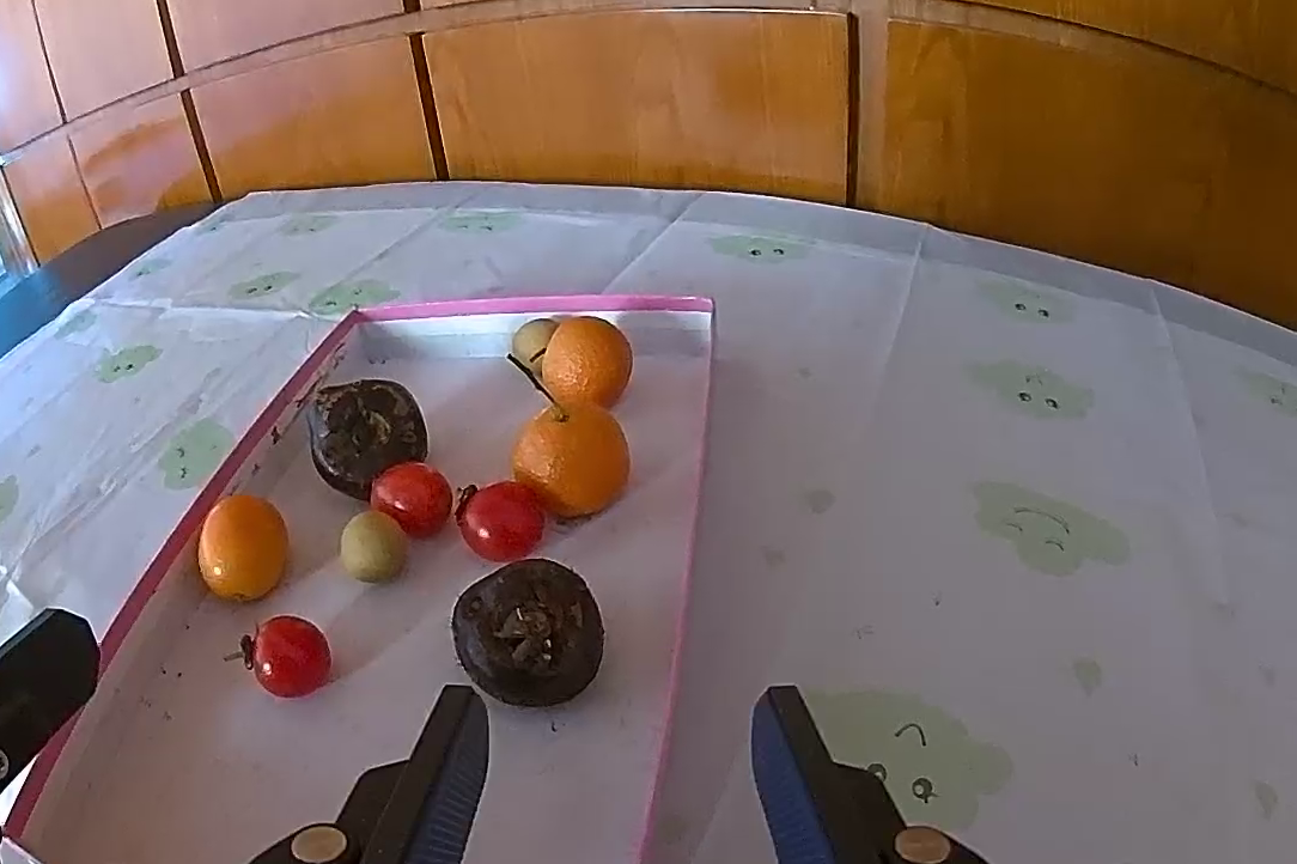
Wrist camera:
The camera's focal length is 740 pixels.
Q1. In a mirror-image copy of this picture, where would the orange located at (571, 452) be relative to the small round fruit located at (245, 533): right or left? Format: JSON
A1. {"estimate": "left"}

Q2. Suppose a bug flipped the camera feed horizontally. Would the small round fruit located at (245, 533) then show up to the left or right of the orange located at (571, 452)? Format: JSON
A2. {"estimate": "right"}

